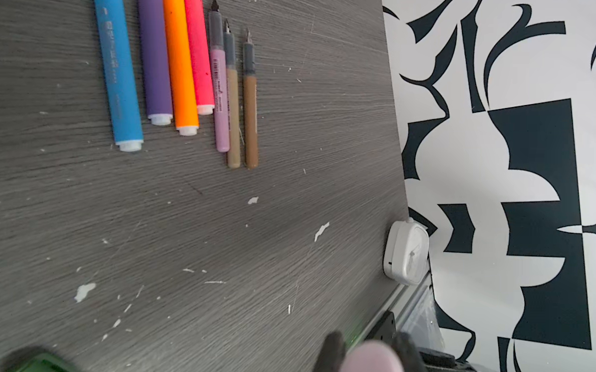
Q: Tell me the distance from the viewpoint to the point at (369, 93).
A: 20.8 inches.
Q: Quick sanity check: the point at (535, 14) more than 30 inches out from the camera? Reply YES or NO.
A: NO.
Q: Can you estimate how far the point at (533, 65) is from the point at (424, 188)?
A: 11.5 inches.
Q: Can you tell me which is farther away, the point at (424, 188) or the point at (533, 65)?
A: The point at (424, 188).
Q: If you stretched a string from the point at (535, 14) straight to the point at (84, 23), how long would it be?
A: 24.0 inches.
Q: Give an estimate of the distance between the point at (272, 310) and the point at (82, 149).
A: 8.0 inches.
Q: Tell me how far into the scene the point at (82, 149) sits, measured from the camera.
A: 9.1 inches.
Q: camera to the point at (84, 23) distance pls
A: 9.1 inches.
